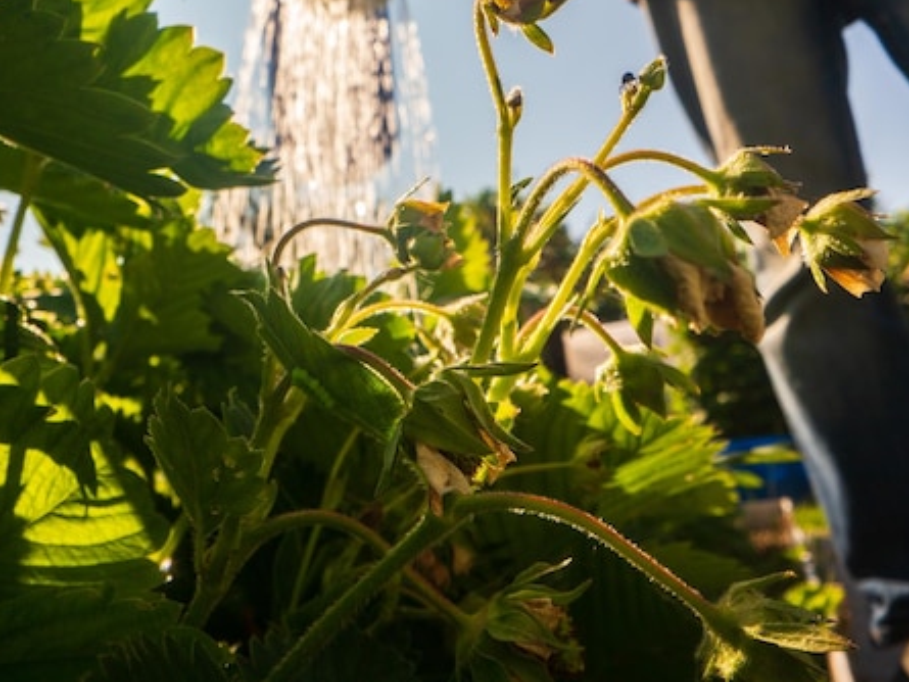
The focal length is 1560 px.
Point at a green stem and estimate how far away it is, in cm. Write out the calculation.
Position in the image: (599, 536)
Edges: (456, 497), (736, 627)
Apparent size = sqrt((736 - 456)**2 + (627 - 497)**2) = 309 px
True size ~ 5.0 cm
Depth = focal length * true size / apparent size = 1560 * 5.0 / 309 = 25.2 cm
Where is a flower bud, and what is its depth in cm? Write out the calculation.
Position in the image: (687, 268)
Edges: (626, 225), (764, 325)
Apparent size = sqrt((764 - 626)**2 + (325 - 225)**2) = 170 px
True size ~ 2.8 cm
Depth = focal length * true size / apparent size = 1560 * 2.8 / 170 = 25.7 cm
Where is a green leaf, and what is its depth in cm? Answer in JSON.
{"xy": [21, 88], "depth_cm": 28.7}
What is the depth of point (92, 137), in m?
0.294
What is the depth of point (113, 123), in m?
0.292
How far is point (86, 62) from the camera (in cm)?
28.7
